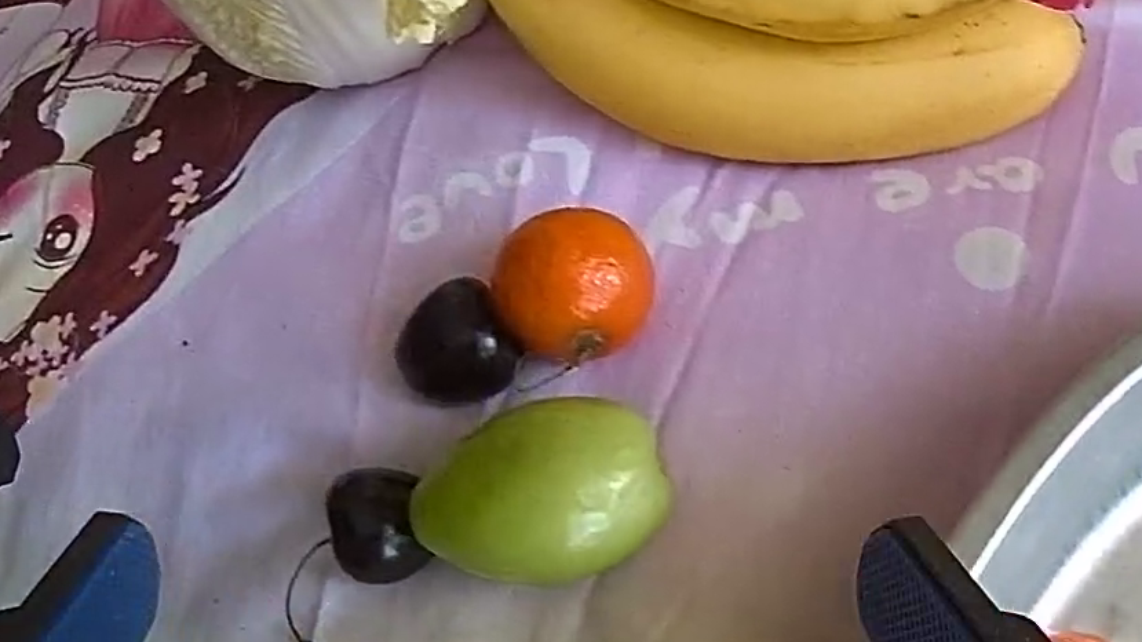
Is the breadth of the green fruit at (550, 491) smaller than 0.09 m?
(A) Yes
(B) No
A
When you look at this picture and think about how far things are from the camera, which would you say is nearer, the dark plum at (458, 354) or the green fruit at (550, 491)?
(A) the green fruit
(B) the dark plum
A
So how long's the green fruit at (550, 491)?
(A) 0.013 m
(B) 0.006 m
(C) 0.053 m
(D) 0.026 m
C
